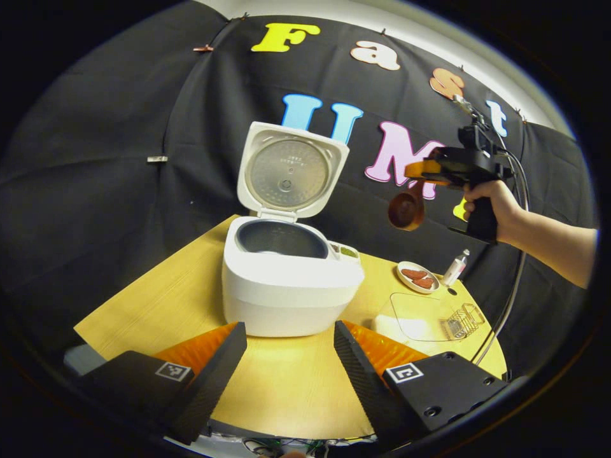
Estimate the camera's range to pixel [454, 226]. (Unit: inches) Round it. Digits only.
32
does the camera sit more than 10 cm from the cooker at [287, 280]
yes
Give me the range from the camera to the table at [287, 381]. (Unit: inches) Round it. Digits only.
10
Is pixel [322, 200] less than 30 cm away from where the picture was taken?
no
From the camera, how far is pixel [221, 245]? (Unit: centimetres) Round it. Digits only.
60
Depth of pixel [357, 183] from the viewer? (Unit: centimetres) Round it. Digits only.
82
